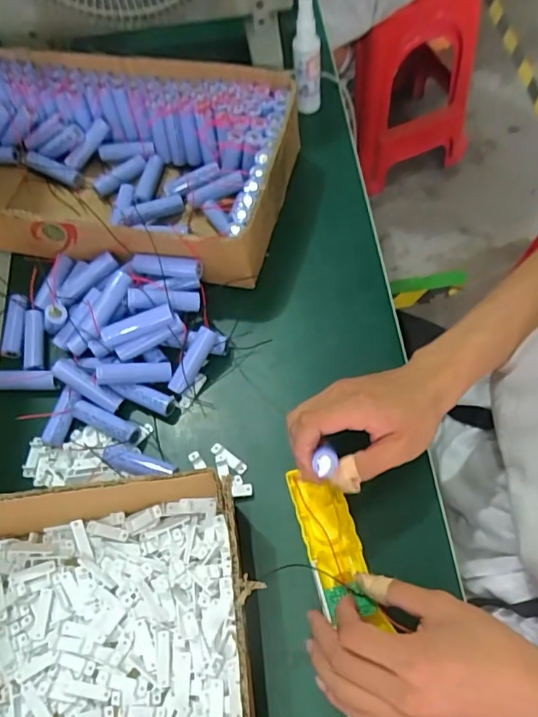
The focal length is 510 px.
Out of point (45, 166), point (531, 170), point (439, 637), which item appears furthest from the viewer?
point (531, 170)

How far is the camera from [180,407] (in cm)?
47.5

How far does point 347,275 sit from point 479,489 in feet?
0.858

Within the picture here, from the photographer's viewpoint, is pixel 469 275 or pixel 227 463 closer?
pixel 227 463

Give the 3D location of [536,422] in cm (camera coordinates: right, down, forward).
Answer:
(21.8, 5.4, 39.4)

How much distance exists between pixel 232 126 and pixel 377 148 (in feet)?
3.619

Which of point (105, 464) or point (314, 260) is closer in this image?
point (105, 464)

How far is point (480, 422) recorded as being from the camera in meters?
0.524

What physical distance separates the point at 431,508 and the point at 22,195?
0.579 metres

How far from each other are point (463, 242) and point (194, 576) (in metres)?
1.396

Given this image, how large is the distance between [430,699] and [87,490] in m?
0.263

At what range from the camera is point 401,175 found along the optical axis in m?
1.597

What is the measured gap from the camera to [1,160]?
0.636 m

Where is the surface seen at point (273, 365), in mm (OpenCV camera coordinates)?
(7, 10, 500)

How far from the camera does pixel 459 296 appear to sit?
1392mm

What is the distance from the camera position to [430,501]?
1.326 feet

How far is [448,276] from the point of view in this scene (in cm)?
142.4

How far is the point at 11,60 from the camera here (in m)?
0.629

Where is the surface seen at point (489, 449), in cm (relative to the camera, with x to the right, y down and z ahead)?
(22.9, 9.6, 50.1)

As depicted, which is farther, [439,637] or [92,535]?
[92,535]

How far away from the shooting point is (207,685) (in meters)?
0.330

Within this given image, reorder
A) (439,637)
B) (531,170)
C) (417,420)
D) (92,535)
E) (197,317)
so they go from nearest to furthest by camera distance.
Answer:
(439,637), (417,420), (92,535), (197,317), (531,170)

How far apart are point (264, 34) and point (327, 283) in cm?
42.5
